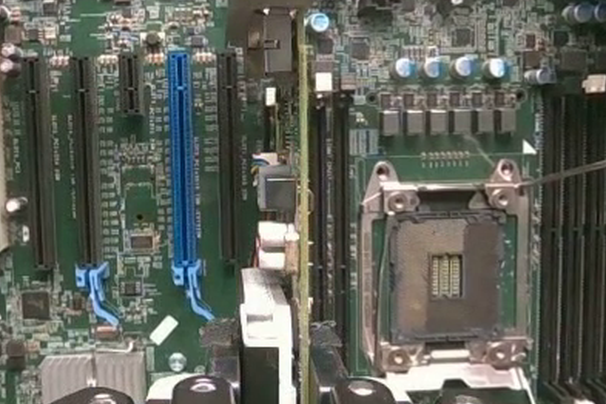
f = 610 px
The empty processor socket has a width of 4.8 cm.
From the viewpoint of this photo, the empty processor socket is 27.0 cm away.
